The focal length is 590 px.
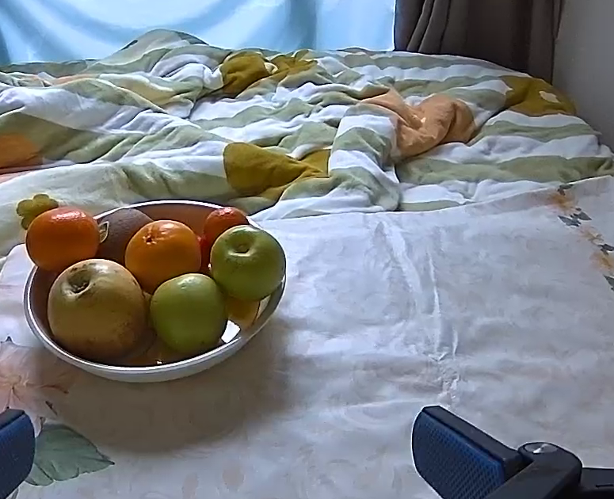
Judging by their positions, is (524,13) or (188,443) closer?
(188,443)

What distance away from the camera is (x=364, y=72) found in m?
1.289

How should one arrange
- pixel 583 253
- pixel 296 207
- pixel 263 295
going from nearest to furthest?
1. pixel 263 295
2. pixel 583 253
3. pixel 296 207

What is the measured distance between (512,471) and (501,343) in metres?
0.337

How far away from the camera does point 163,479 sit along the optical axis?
0.321 metres

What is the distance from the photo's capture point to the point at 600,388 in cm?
38.4

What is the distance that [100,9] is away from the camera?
1451mm

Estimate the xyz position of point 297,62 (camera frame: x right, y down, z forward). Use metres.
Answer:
(-0.014, -0.426, 1.304)

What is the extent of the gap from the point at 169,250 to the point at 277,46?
52.63 inches

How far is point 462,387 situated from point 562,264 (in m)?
0.186

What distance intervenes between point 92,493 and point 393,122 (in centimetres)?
82.5

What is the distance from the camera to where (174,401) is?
36.8 centimetres

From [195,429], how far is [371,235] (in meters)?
0.242

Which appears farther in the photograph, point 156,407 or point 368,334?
point 368,334

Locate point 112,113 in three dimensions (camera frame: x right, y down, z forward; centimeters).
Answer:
(-34.3, -24.8, 100.2)

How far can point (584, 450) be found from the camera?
1.123ft

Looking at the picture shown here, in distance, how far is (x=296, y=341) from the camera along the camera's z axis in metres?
0.414

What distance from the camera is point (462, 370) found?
0.396 meters

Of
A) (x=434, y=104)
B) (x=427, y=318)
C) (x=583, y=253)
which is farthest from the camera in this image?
(x=434, y=104)

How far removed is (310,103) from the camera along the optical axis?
1.132 m

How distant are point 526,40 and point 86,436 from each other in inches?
61.18

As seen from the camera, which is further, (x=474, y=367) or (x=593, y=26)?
(x=593, y=26)

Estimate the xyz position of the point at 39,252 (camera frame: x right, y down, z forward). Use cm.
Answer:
(-19.1, 0.1, 39.3)
